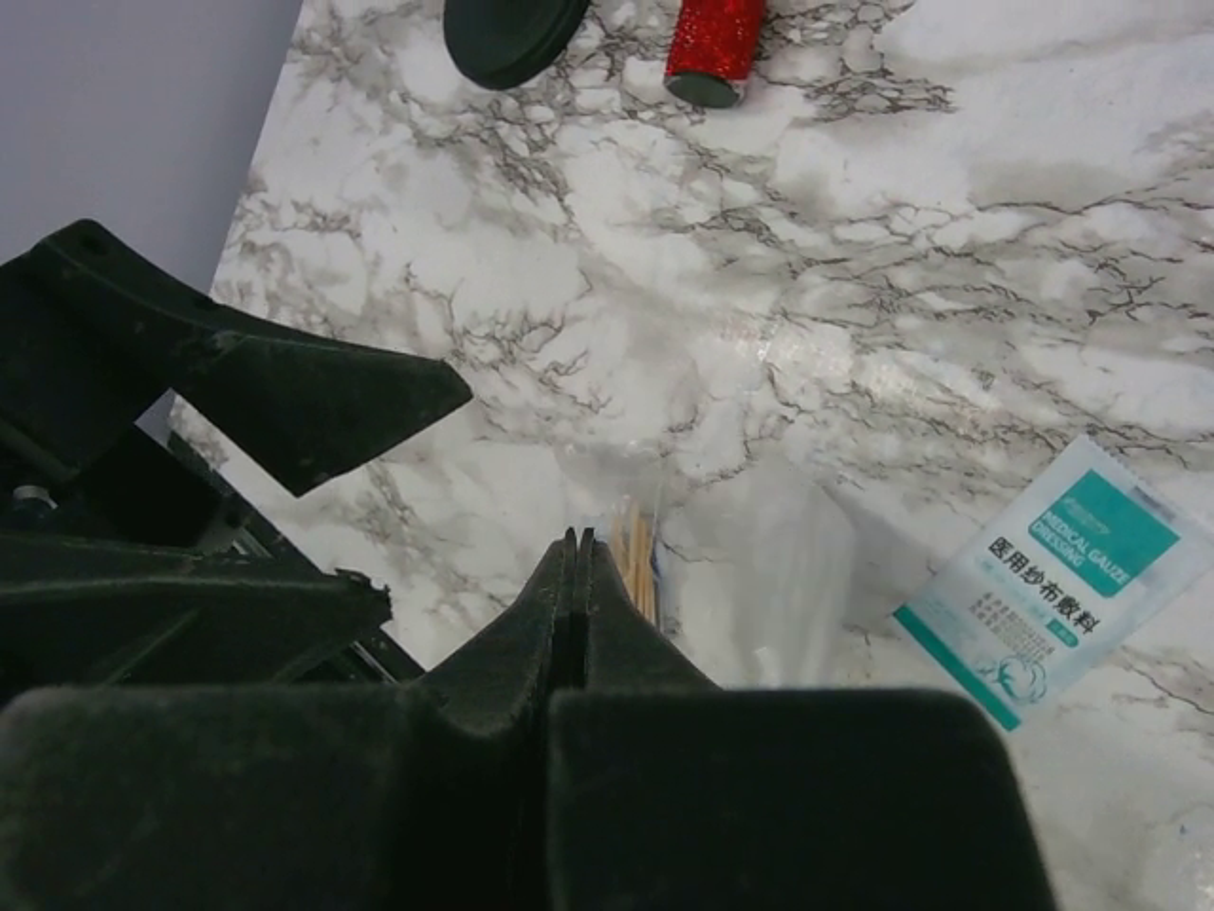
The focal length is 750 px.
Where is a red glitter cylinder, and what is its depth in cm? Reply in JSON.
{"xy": [714, 42], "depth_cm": 34.3}
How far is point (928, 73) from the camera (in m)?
0.32
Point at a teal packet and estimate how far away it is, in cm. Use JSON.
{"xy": [1085, 558], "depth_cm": 26.8}
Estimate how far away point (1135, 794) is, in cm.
25.6
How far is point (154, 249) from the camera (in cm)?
62.9
